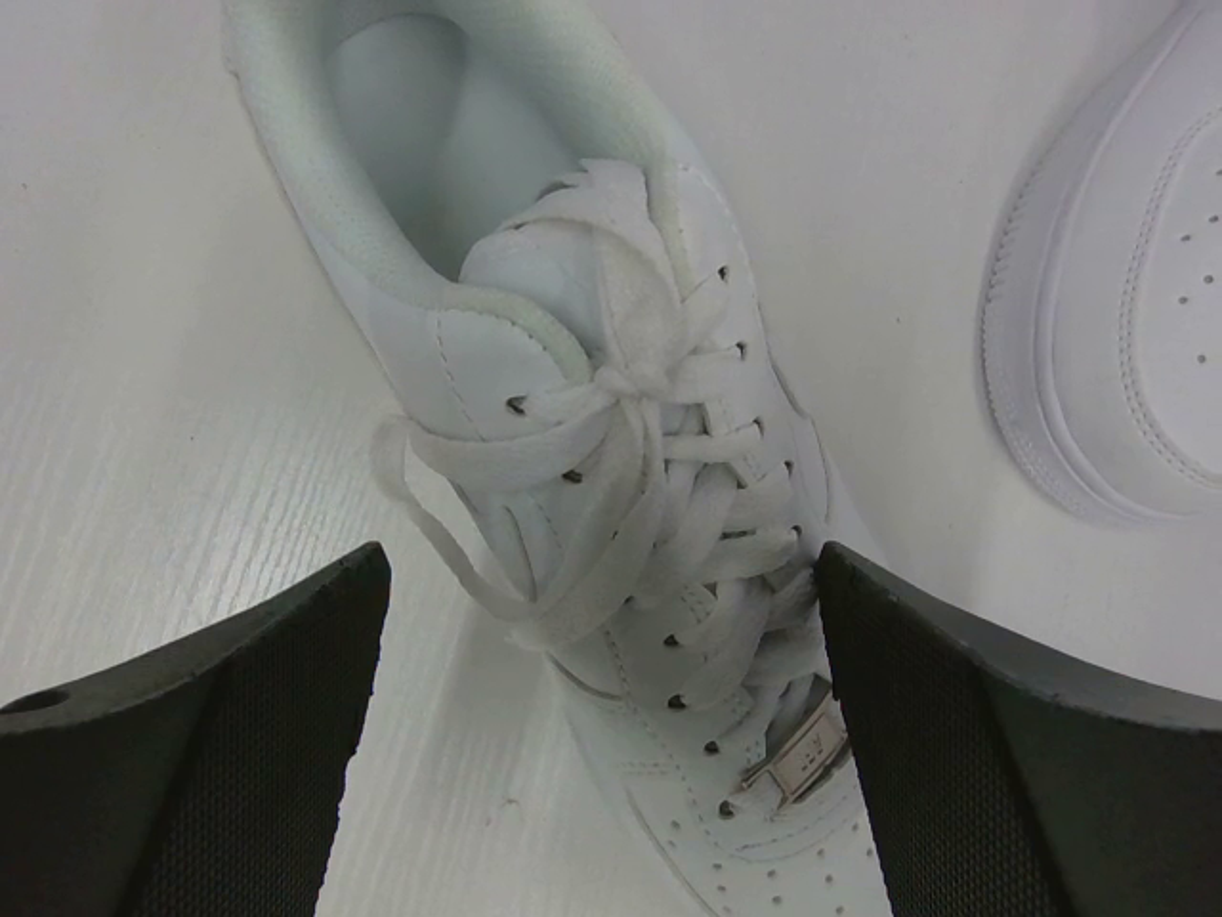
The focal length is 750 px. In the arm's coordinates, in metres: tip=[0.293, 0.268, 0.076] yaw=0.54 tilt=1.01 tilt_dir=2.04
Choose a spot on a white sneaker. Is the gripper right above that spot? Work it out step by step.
White sneaker: at (548, 295)
Spot straight below the gripper: (597, 563)
Offset right in the picture: about -0.012 m
Offset up in the picture: about 0.040 m
Picture right, in the arm's axes = (cos(yaw), sin(yaw)) = (cos(0.54), sin(0.54)) = (0.858, 0.514)
Picture up, in the arm's axes = (-sin(yaw), cos(yaw)) = (-0.514, 0.858)
Move = offset right * picture right + offset up * picture up = -0.012 * (0.858, 0.514) + 0.040 * (-0.514, 0.858) = (-0.031, 0.028) m
New position = tip + move = (0.293, 0.268) + (-0.031, 0.028) = (0.262, 0.296) m
Length of the move = sqrt((-0.031)^2 + 0.028^2) = 0.042 m
Lined up (within 0.02 m)? 0.042 >= 0.02, so no
